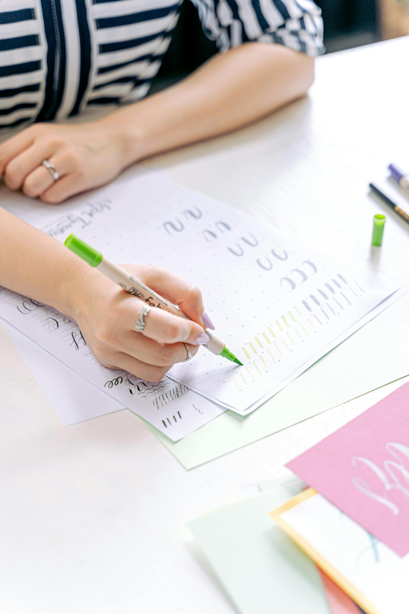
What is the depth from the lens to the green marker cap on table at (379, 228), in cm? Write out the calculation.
Edges: (380, 214), (376, 246)
Real span across the view ≈ 2.5 cm
Apparent span = √((380 − 376)² + (246 − 214)²) = 32 px
Focal length ≈ 1260 px
Distance = focal length × real span / apparent span = 1260 × 2.5 / 32 = 98.4 cm
